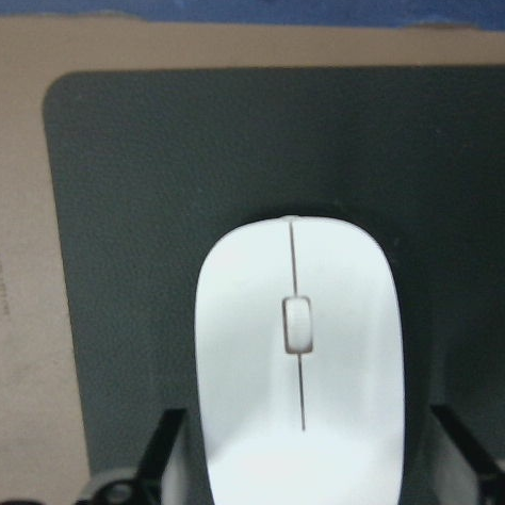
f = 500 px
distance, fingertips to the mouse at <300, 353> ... 4cm
